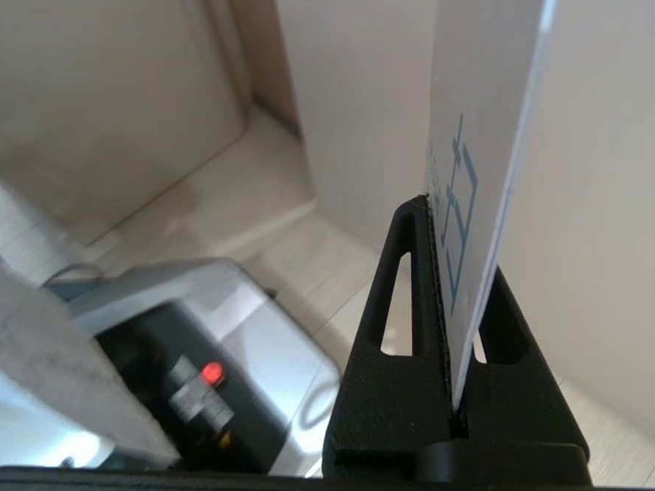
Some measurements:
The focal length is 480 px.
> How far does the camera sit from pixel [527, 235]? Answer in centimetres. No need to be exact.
~52 cm
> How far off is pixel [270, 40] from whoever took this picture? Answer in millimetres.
~892 mm
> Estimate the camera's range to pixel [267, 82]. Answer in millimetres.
~1030 mm
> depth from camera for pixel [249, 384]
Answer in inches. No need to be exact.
~24 in
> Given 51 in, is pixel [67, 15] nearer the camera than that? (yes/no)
yes
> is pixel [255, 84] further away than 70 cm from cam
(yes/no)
yes
